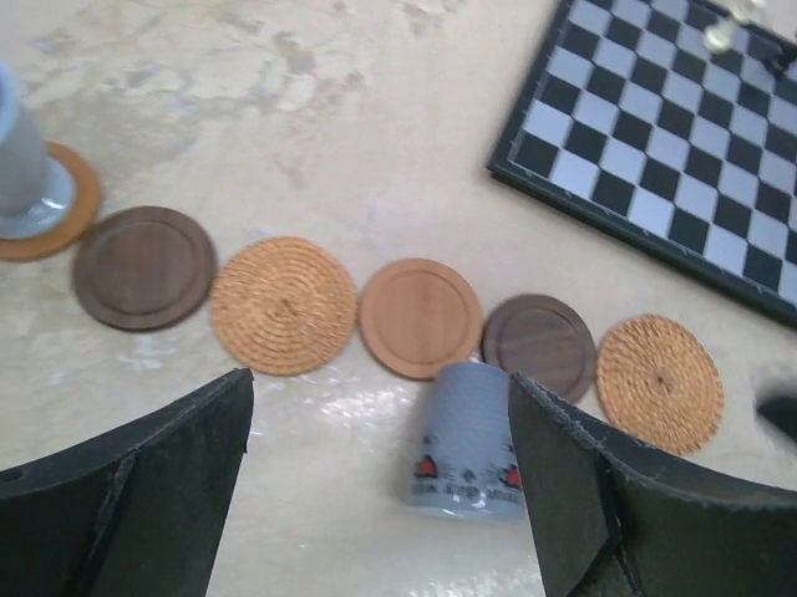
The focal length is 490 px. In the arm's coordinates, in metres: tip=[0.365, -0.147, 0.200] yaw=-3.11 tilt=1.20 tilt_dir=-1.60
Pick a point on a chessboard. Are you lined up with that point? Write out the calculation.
Chessboard: at (660, 142)
Spot straight below the gripper: (345, 435)
Error right in the picture ~ 0.262 m
Error up in the picture ~ 0.251 m
Picture right, in the arm's axes = (cos(yaw), sin(yaw)) = (cos(-3.11), sin(-3.11)) = (-1.000, -0.032)
Picture up, in the arm's axes = (-sin(yaw), cos(yaw)) = (0.032, -1.000)
Move = error right * picture right + error up * picture up = 0.262 * (-1.000, -0.032) + 0.251 * (0.032, -1.000) = (-0.254, -0.259) m
Goal = tip + move = (0.365, -0.147) + (-0.254, -0.259) = (0.111, -0.406) m
Length of the move = sqrt((-0.254)**2 + (-0.259)**2) = 0.363 m
Lined up (within 0.02 m)? 0.363 >= 0.02, so no
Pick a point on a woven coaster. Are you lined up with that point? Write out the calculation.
Woven coaster: at (660, 384)
Spot straight below the gripper: (345, 435)
Error right in the picture ~ 0.236 m
Error up in the picture ~ 0.041 m
Picture right, in the arm's axes = (cos(yaw), sin(yaw)) = (cos(-3.11), sin(-3.11)) = (-1.000, -0.032)
Picture up, in the arm's axes = (-sin(yaw), cos(yaw)) = (0.032, -1.000)
Move = error right * picture right + error up * picture up = 0.236 * (-1.000, -0.032) + 0.041 * (0.032, -1.000) = (-0.235, -0.049) m
Goal = tip + move = (0.365, -0.147) + (-0.235, -0.049) = (0.130, -0.196) m
Length of the move = sqrt((-0.235)**2 + (-0.049)**2) = 0.240 m
Lined up (within 0.02 m)? 0.240 >= 0.02, so no
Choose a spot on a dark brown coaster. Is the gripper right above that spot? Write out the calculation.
Dark brown coaster: at (145, 266)
Spot straight below the gripper: (345, 435)
Error right in the picture ~ -0.140 m
Error up in the picture ~ 0.106 m
Picture right, in the arm's axes = (cos(yaw), sin(yaw)) = (cos(-3.11), sin(-3.11)) = (-1.000, -0.032)
Picture up, in the arm's axes = (-sin(yaw), cos(yaw)) = (0.032, -1.000)
Move = error right * picture right + error up * picture up = -0.140 * (-1.000, -0.032) + 0.106 * (0.032, -1.000) = (0.143, -0.102) m
Goal = tip + move = (0.365, -0.147) + (0.143, -0.102) = (0.508, -0.249) m
Length of the move = sqrt(0.143**2 + (-0.102)**2) = 0.176 m
Lined up (within 0.02 m)? 0.176 >= 0.02, so no
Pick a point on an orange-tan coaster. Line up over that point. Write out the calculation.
Orange-tan coaster: at (283, 297)
Spot straight below the gripper: (345, 435)
Error right in the picture ~ -0.047 m
Error up in the picture ~ 0.091 m
Picture right, in the arm's axes = (cos(yaw), sin(yaw)) = (cos(-3.11), sin(-3.11)) = (-1.000, -0.032)
Picture up, in the arm's axes = (-sin(yaw), cos(yaw)) = (0.032, -1.000)
Move = error right * picture right + error up * picture up = -0.047 * (-1.000, -0.032) + 0.091 * (0.032, -1.000) = (0.050, -0.089) m
Goal = tip + move = (0.365, -0.147) + (0.050, -0.089) = (0.415, -0.236) m
Length of the move = sqrt(0.050**2 + (-0.089)**2) = 0.102 m
Lined up to begin with (within 0.02 m)? 0.102 >= 0.02, so no
